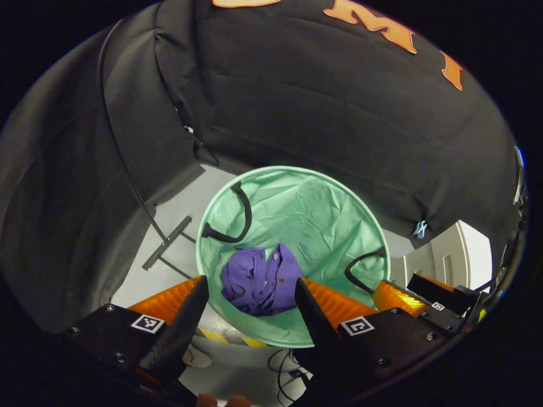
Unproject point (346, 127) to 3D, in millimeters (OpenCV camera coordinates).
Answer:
(316, -354, 642)

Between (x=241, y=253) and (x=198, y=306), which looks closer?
(x=198, y=306)

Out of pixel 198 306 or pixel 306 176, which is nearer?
pixel 198 306

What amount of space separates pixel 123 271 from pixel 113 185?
419 mm

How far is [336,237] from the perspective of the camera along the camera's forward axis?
46.2 centimetres

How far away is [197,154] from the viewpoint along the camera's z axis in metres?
0.921

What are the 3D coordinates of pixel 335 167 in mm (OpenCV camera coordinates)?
(310, -196, 825)

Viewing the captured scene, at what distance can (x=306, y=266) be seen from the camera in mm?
570

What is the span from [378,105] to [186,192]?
39.17 inches

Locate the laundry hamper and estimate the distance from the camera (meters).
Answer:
(312, 209), 0.474 meters

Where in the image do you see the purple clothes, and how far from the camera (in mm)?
[261, 280], 498 mm

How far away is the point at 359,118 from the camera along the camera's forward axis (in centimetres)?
59.4

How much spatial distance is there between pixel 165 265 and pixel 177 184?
464mm

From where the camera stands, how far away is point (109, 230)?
51.8 cm

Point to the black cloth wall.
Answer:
[301, 102]

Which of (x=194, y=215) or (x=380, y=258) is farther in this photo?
(x=194, y=215)

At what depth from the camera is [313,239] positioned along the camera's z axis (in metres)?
0.530

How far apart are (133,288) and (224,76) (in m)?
1.056

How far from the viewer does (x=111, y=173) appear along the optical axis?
0.472 metres

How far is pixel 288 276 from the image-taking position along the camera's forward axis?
1.698ft
